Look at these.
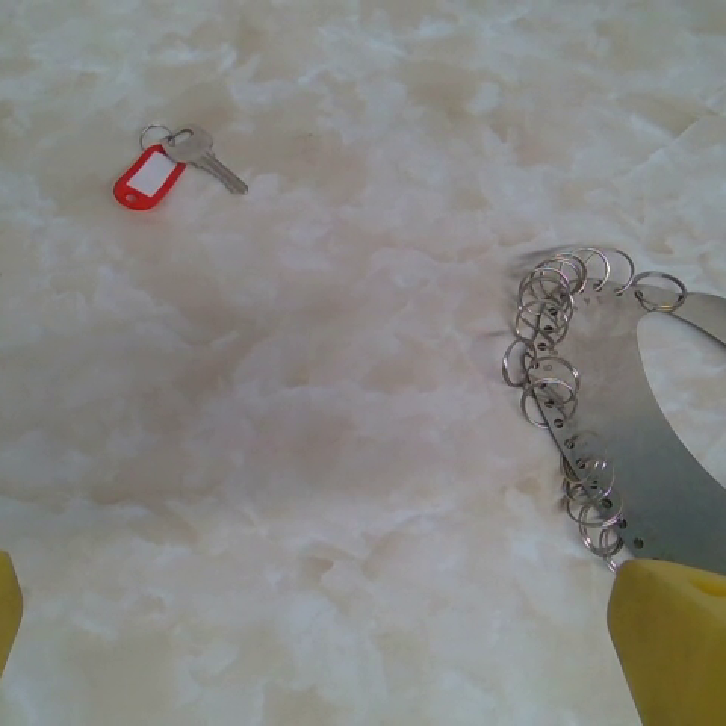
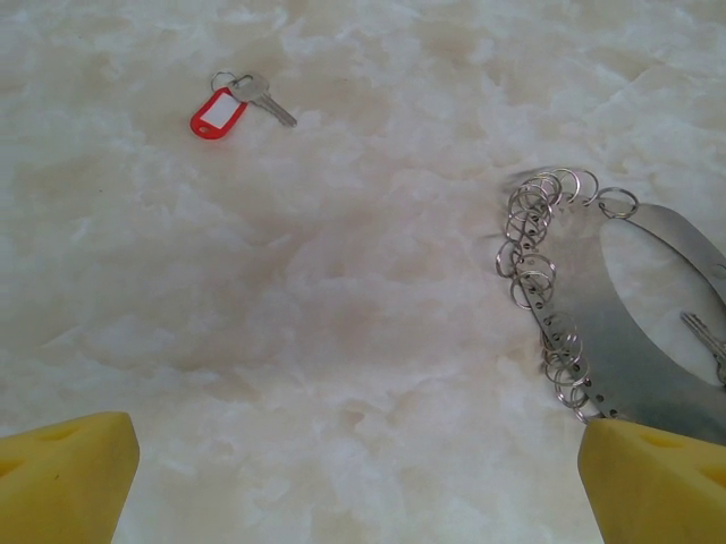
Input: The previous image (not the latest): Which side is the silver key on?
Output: left
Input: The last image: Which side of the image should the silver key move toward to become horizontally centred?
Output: right
